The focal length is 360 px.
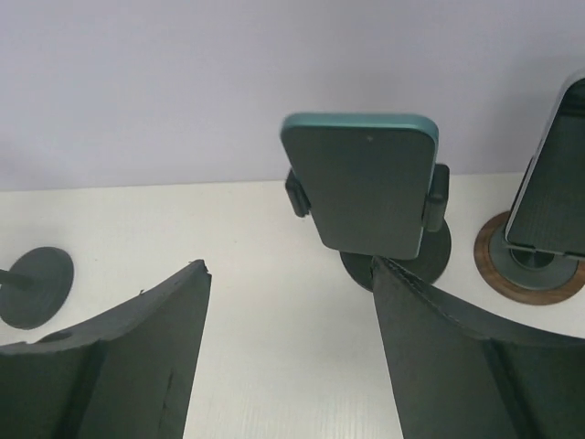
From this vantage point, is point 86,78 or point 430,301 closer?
point 430,301

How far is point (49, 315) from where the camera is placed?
0.459 metres

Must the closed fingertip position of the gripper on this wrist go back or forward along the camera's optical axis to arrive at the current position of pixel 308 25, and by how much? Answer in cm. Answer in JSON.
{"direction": "forward", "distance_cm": 9.9}

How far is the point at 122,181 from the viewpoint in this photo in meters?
0.507

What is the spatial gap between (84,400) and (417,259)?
327mm

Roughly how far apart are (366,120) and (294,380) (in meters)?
0.281

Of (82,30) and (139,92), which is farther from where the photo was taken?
(139,92)

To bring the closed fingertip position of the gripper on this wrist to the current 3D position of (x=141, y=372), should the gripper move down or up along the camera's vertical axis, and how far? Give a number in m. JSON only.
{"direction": "down", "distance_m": 0.017}

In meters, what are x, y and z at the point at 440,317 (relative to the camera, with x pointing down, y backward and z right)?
(0.022, -0.085, 0.035)

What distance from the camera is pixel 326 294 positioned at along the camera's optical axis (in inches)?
14.73

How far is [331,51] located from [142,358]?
0.251 m

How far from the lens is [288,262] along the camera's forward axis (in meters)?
0.401

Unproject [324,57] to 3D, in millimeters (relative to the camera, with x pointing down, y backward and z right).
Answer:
(-128, -272, 24)

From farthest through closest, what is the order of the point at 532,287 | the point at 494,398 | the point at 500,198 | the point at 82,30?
the point at 500,198
the point at 532,287
the point at 82,30
the point at 494,398

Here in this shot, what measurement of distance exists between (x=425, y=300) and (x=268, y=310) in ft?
0.996

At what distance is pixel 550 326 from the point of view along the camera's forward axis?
0.308 meters

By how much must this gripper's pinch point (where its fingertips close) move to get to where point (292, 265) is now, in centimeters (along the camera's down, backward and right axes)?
(2.8, -24.9, 0.1)

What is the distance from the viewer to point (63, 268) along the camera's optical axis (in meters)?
0.474

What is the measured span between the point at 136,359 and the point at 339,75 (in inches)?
10.39

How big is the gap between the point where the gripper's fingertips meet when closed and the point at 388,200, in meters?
0.078

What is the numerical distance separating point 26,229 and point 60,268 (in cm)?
13.4

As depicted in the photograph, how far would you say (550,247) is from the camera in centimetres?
27.1

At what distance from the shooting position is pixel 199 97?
0.330 meters

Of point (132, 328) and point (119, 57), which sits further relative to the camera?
point (119, 57)

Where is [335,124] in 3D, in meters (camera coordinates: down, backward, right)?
(-0.043, -0.154, 0.018)

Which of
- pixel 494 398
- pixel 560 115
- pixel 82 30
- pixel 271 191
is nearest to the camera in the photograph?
pixel 494 398

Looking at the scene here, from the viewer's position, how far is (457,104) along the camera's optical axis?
298 millimetres
